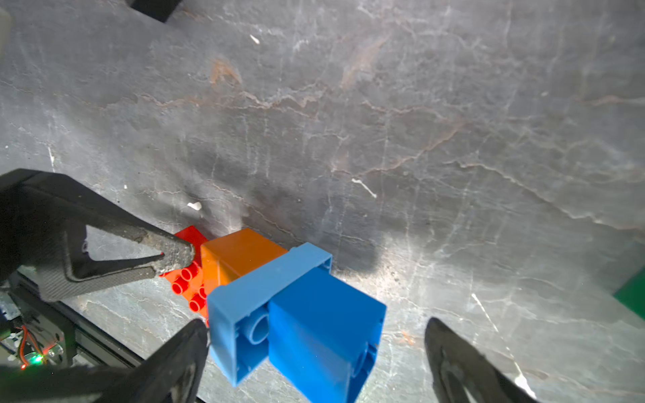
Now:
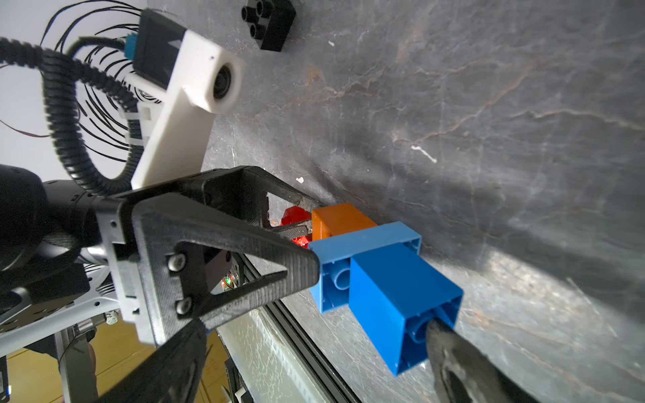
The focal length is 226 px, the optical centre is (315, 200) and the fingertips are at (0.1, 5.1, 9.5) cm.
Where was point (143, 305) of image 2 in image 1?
out of view
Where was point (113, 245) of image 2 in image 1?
out of view
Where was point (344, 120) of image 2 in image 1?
[270, 138]
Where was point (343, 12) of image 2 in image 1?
[274, 6]
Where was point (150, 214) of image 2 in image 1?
out of view
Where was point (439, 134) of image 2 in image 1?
[381, 170]
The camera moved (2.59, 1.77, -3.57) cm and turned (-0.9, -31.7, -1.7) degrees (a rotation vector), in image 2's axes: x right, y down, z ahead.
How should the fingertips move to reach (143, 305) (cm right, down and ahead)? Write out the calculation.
Match in image 1: out of view, so can't triangulate
Depth by eye ≈ 10.0 cm
Right of the camera ≈ -7.6 cm
Down from the camera ≈ 4.3 cm
From the fingertips = (right, down, depth) - fingertips = (-7.6, 4.3, 10.0) - (0.1, 5.1, 9.5) = (-7.7, -0.8, 0.5) cm
If I closed now, would that point be between the fingertips? no
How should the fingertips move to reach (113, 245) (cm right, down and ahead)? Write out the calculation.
Match in image 1: out of view, so can't triangulate
Depth by eye ≈ 10.4 cm
Right of the camera = (x - centre x) * depth / focal length = (113 - 315) * 10.4 / 226 = -9.3 cm
Down from the camera = (y - centre y) * depth / focal length = (245 - 200) * 10.4 / 226 = 2.1 cm
From the fingertips = (right, down, depth) - fingertips = (-9.3, 2.1, 10.4) - (0.1, 5.1, 9.5) = (-9.4, -3.0, 0.9) cm
If I closed now, would that point be between the fingertips? no
